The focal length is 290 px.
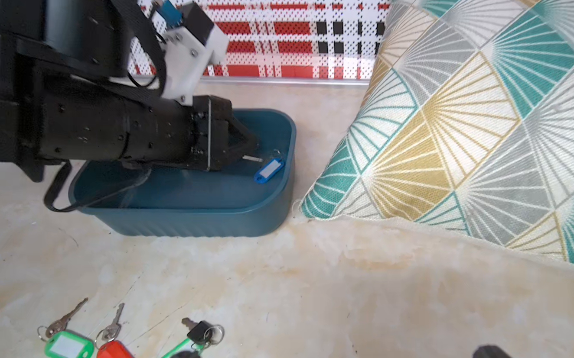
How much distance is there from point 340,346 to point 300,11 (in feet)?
1.68

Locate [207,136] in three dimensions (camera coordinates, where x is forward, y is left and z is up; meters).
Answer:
(0.296, 0.071, 0.036)

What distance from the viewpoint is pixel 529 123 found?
0.21m

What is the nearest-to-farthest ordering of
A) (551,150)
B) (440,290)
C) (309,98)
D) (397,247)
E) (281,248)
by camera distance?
(551,150)
(440,290)
(397,247)
(281,248)
(309,98)

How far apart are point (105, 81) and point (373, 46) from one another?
45.5 centimetres

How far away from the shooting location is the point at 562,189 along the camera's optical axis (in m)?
0.20

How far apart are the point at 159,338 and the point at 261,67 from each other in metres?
0.50

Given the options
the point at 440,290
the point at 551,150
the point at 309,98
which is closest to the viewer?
the point at 551,150

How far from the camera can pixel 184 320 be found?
307mm

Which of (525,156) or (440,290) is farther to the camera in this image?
(440,290)

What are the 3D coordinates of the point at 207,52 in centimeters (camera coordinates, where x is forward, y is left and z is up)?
(32.0, 7.5, 11.6)

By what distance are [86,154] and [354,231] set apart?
0.847ft

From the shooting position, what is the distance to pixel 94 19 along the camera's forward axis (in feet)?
0.72

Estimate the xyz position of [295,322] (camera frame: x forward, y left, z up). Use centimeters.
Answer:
(28.4, -1.0, -13.4)

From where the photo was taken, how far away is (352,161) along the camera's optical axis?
26.1cm

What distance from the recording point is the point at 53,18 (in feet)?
0.69

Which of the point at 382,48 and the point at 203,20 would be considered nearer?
the point at 203,20

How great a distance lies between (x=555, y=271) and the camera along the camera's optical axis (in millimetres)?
261

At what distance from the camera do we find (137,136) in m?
0.26

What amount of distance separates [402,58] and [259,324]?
29.1 centimetres

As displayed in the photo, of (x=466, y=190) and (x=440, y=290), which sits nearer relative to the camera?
(x=466, y=190)

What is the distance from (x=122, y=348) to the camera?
29.9 centimetres

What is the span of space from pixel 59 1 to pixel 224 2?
0.41 metres
